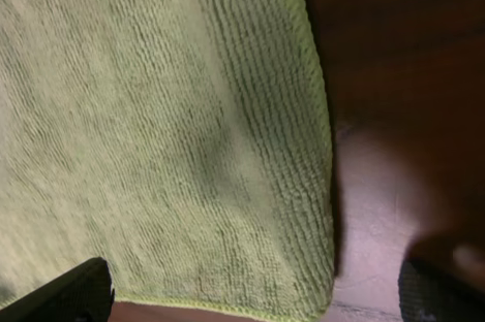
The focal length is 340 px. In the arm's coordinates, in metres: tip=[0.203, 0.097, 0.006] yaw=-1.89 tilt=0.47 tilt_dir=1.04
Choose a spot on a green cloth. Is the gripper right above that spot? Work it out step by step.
Green cloth: at (126, 130)
Going straight down, the gripper lands at: (274, 252)
Offset right in the image ≈ -0.058 m
Offset up in the image ≈ 0.035 m
Image right, in the arm's axes = (cos(yaw), sin(yaw)) = (cos(-1.89), sin(-1.89)) = (-0.314, -0.949)
Image up, in the arm's axes = (-sin(yaw), cos(yaw)) = (0.949, -0.314)
Move = offset right × image right + offset up × image up = -0.058 × (-0.314, -0.949) + 0.035 × (0.949, -0.314) = (0.051, 0.044) m
Target = tip + move = (0.203, 0.097) + (0.051, 0.044) = (0.254, 0.141) m
Length of the move = √(0.051² + 0.044²) = 0.067 m
Lined up (within 0.02 m)? 0.067 ≥ 0.02, so no
